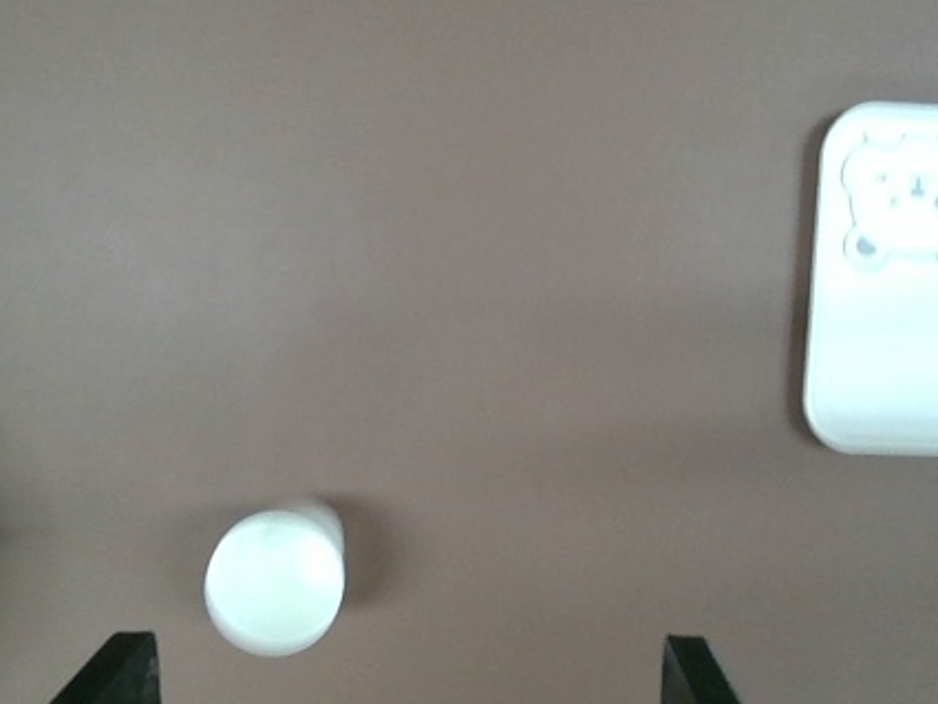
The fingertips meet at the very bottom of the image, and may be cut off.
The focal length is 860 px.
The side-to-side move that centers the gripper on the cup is 0.10m to the left.
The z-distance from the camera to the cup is 0.49m.
